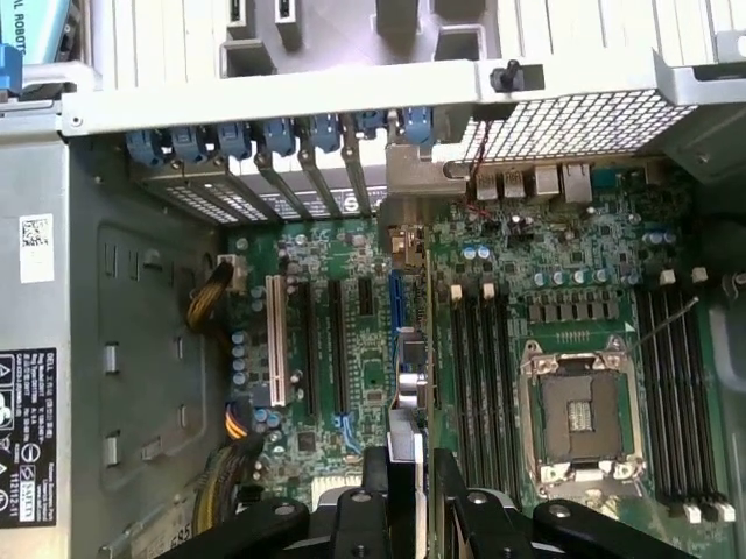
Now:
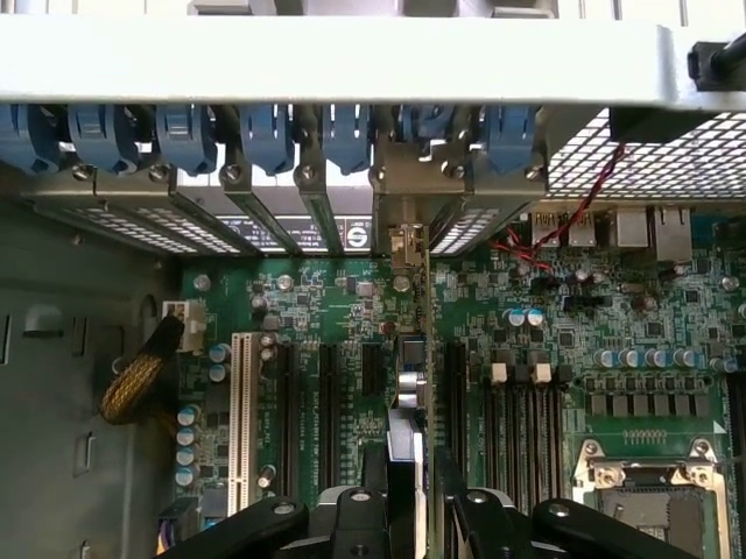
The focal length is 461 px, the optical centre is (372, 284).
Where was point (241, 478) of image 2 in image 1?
[279, 376]
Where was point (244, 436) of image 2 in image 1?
[278, 348]
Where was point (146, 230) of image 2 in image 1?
[207, 202]
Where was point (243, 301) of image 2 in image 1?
[271, 255]
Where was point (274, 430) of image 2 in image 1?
[299, 344]
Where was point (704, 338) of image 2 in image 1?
[616, 261]
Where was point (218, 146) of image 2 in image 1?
[252, 142]
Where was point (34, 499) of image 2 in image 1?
[156, 365]
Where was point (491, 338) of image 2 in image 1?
[453, 270]
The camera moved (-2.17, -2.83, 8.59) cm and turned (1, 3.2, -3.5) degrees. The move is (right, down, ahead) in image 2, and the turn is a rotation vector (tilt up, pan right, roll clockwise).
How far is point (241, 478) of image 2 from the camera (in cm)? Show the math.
In image 1: (279, 376)
Lens distortion: small
With the camera's turn undone = (279, 376) rotated by (-1, -3.2, 3.5) degrees = (246, 379)
Disparity in y = 379 - 478 = -99 px
Pixels from centre = 379 - 284 = 95 px
Depth = (focal length × move down - pixels from centre × move ahead) / disparity = (461 × (-2.83) - 95 × 8.59) / (-99) = (-1304.63 - 816.05) / (-99) = -2120.68 / (-99) = 21.4 cm
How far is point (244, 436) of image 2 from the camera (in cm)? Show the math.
In image 1: (278, 348)
Lens distortion: small
With the camera's turn undone = (278, 348) rotated by (-1, -3.2, 3.5) degrees = (247, 350)
Disparity in y = 350 - 436 = -86 px
Pixels from centre = 350 - 284 = 66 px
Depth = (focal length × move down - pixels from centre × move ahead) / disparity = (461 × (-2.83) - 66 × 8.59) / (-86) = (-1304.63 - 566.94) / (-86) = -1871.57 / (-86) = 21.8 cm
